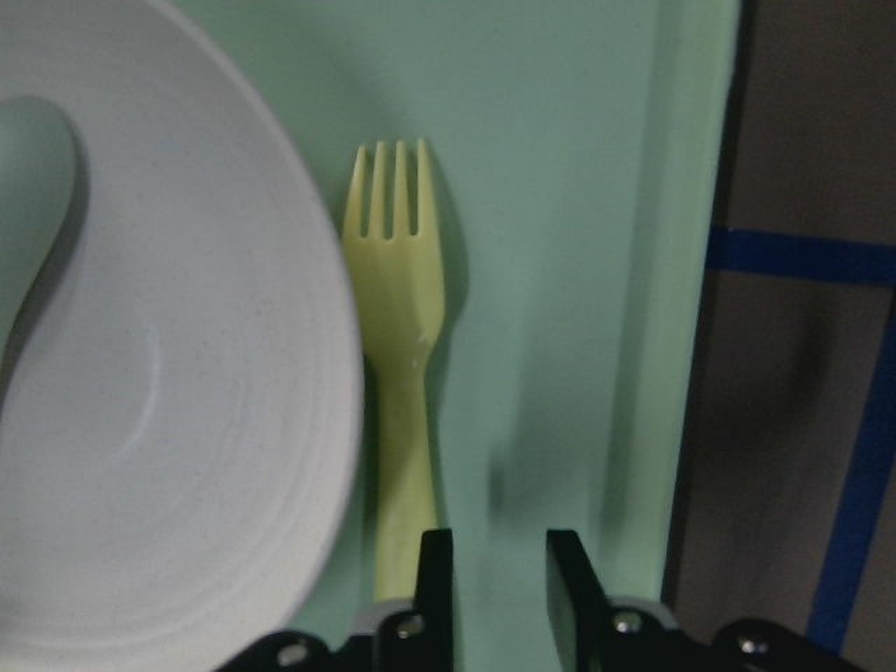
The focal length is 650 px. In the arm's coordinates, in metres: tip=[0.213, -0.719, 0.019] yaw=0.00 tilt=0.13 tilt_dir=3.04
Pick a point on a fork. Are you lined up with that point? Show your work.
Fork: at (394, 265)
Where the gripper would land: (502, 544)
Error right in the picture ≈ -0.026 m
Error up in the picture ≈ 0.076 m
Picture right, in the arm's axes = (cos(yaw), sin(yaw)) = (cos(0.00), sin(0.00)) = (1.000, 0.000)
Picture up, in the arm's axes = (-sin(yaw), cos(yaw)) = (0.000, 1.000)
Move = error right · picture right + error up · picture up = -0.026 · (1.000, 0.000) + 0.076 · (0.000, 1.000) = (-0.026, 0.076) m
Goal = tip + move = (0.213, -0.719) + (-0.026, 0.076) = (0.187, -0.643) m
Distance to move = √((-0.026)² + 0.076²) = 0.080 m
Lined up (within 0.02 m)? 0.080 ≥ 0.02, so no
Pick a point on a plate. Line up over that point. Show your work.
Plate: at (182, 419)
Where the gripper would land: (502, 544)
Error right in the picture ≈ -0.089 m
Error up in the picture ≈ 0.035 m
Picture right, in the arm's axes = (cos(yaw), sin(yaw)) = (cos(0.00), sin(0.00)) = (1.000, 0.000)
Picture up, in the arm's axes = (-sin(yaw), cos(yaw)) = (0.000, 1.000)
Move = error right · picture right + error up · picture up = -0.089 · (1.000, 0.000) + 0.035 · (0.000, 1.000) = (-0.089, 0.035) m
Goal = tip + move = (0.213, -0.719) + (-0.089, 0.035) = (0.124, -0.684) m
Distance to move = √((-0.089)² + 0.035²) = 0.096 m
Lined up to begin with (within 0.02 m)? 0.096 ≥ 0.02, so no
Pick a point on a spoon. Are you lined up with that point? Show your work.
Spoon: at (38, 161)
Where the gripper would land: (502, 544)
Error right in the picture ≈ -0.117 m
Error up in the picture ≈ 0.106 m
Picture right, in the arm's axes = (cos(yaw), sin(yaw)) = (cos(0.00), sin(0.00)) = (1.000, 0.000)
Picture up, in the arm's axes = (-sin(yaw), cos(yaw)) = (0.000, 1.000)
Move = error right · picture right + error up · picture up = -0.117 · (1.000, 0.000) + 0.106 · (0.000, 1.000) = (-0.117, 0.106) m
Goal = tip + move = (0.213, -0.719) + (-0.117, 0.106) = (0.096, -0.613) m
Distance to move = √((-0.117)² + 0.106²) = 0.158 m
Lined up (within 0.02 m)? 0.158 ≥ 0.02, so no
